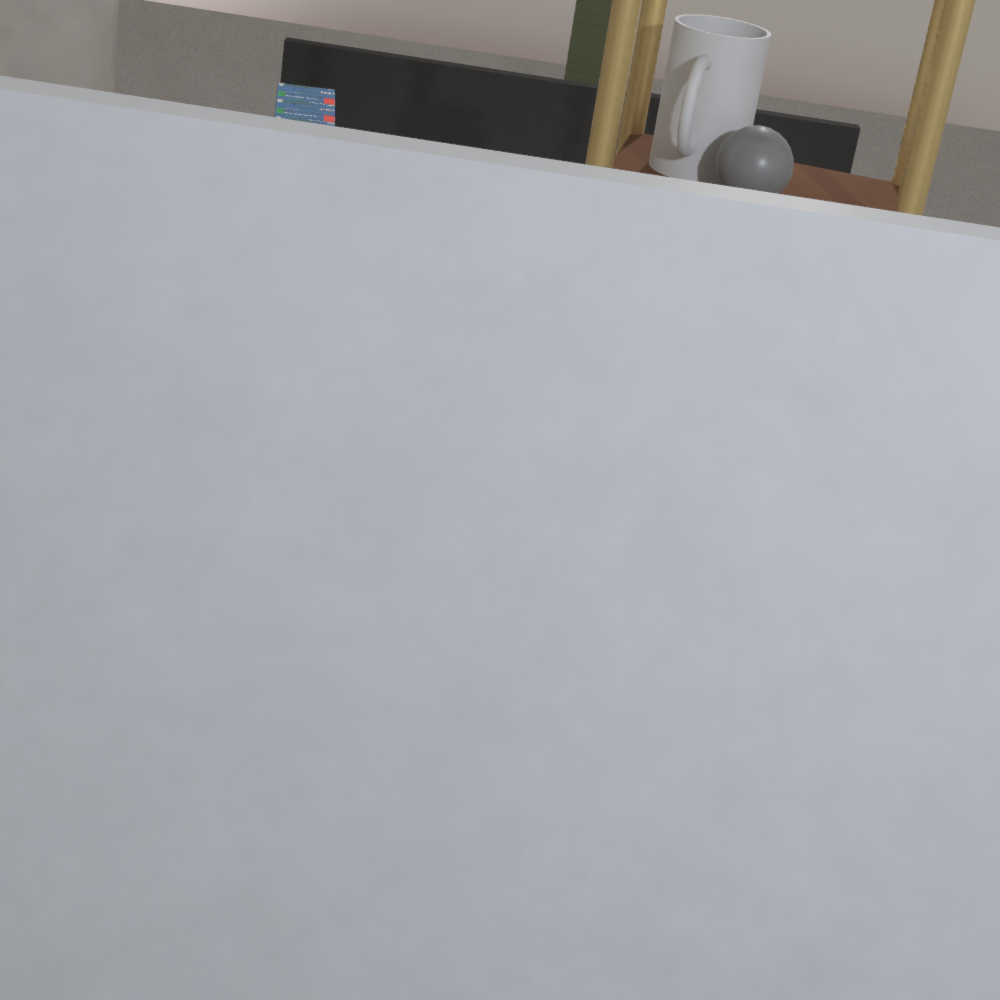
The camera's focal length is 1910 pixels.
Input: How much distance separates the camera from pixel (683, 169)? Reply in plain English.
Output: Pixel (683, 169) is at a depth of 4.7 ft.
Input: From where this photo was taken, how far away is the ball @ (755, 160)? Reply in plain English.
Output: The distance between the camera and the ball @ (755, 160) comes out to 4.5 ft.
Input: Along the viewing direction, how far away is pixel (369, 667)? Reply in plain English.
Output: In camera coordinates, pixel (369, 667) has a depth of 2.9 ft.
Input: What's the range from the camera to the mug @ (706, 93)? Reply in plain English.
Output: In this image, the depth of the mug @ (706, 93) is roughly 4.6 ft.
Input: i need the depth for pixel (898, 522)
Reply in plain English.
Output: Pixel (898, 522) has a depth from the camera of 2.7 ft.
